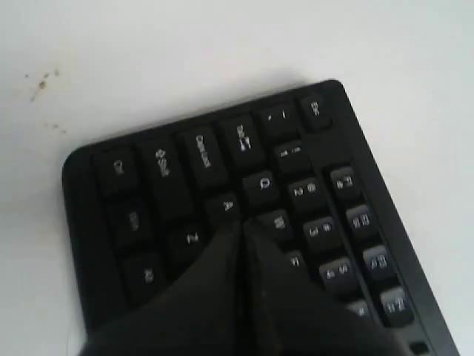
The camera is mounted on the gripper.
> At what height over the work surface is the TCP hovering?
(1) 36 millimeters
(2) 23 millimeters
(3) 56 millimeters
(3) 56 millimeters
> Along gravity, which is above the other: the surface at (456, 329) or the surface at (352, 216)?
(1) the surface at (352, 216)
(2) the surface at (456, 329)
(1) the surface at (352, 216)
